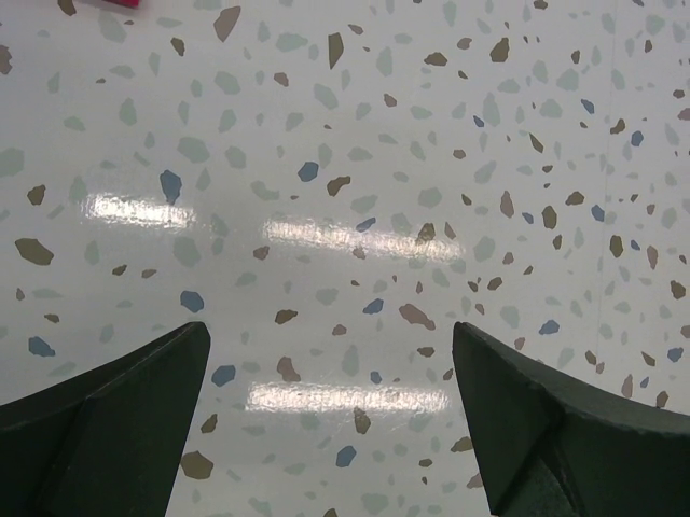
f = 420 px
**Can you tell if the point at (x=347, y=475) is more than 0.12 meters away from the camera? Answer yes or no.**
yes

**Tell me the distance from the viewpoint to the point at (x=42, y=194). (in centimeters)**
24.4

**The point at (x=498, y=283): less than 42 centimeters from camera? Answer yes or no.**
yes

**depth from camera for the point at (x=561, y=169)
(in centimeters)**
34.2

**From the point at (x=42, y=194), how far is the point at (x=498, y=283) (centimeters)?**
31.0

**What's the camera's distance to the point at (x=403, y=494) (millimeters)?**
294

